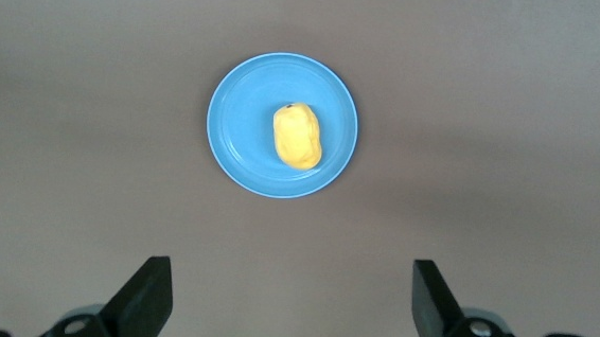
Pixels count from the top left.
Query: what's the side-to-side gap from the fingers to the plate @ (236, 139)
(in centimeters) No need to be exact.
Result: 10 centimeters to the left
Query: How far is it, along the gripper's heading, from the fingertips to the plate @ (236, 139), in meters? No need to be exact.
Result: 0.40 meters
